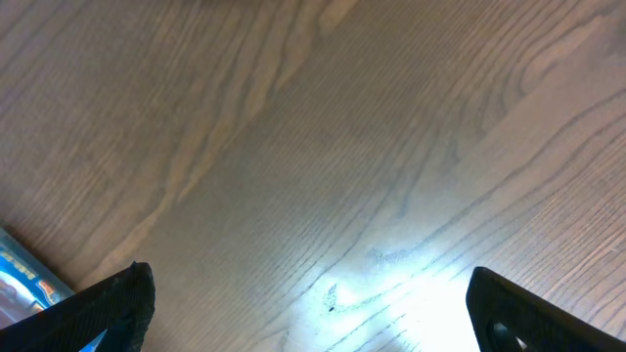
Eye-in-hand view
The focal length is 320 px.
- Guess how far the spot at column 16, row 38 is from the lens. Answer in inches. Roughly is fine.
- 12in.
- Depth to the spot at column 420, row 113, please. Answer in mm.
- I'd estimate 311mm.
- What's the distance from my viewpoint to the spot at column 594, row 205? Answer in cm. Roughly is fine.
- I'd estimate 32cm.
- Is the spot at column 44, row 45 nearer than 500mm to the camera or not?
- Yep
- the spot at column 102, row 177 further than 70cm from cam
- Nope
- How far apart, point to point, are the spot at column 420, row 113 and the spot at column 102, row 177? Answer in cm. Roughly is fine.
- Approximately 34cm.
